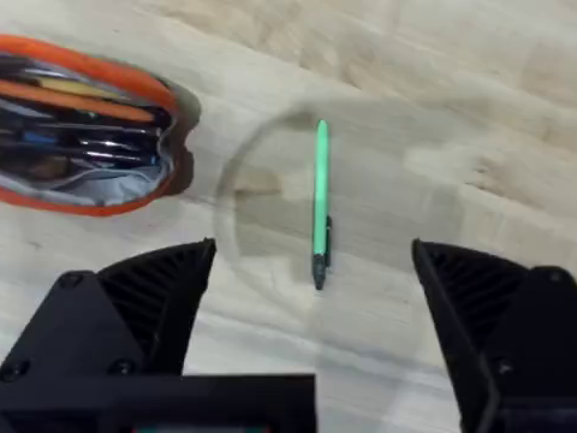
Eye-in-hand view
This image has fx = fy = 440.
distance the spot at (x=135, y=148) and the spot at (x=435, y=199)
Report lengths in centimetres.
Roughly 25.0 centimetres in a straight line.
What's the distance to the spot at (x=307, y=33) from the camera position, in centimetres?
35.4 centimetres from the camera.
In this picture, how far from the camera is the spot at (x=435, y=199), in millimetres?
It's about 380 millimetres away.
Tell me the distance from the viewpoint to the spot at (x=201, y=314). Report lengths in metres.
That's 0.395 metres.
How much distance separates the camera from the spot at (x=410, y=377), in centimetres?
Depth: 41.1 centimetres.
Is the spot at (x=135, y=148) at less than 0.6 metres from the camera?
yes
